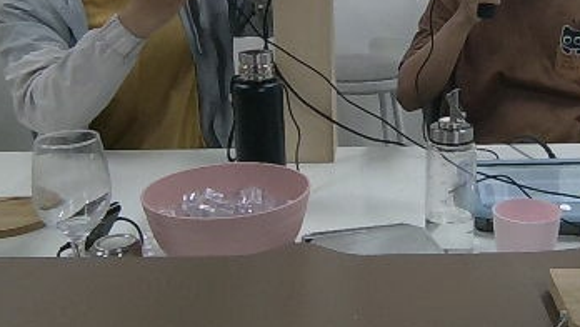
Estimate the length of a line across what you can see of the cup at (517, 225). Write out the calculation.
Real size ≈ 6.9 cm
Edge pixels: (494, 225), (559, 225)
Size in the image = 559 - 494 = 65 px
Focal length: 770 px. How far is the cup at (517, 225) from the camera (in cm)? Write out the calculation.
Distance from the camera = focal length * real size / size in the image = 770 * 6.9 / 65 = 81.7 cm
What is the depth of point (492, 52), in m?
1.64
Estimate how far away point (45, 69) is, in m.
1.30
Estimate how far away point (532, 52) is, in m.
1.63
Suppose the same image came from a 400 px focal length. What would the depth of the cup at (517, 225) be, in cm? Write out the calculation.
Distance from the camera = focal length * real size / size in the image = 400 * 6.9 / 65 = 42.5 cm
